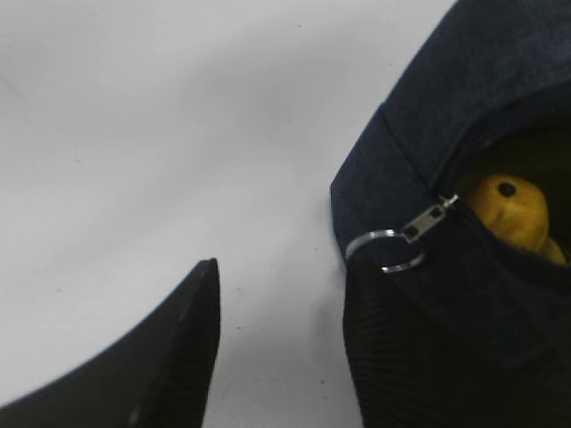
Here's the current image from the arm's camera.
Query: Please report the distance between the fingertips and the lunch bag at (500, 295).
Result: Roughly 68 mm
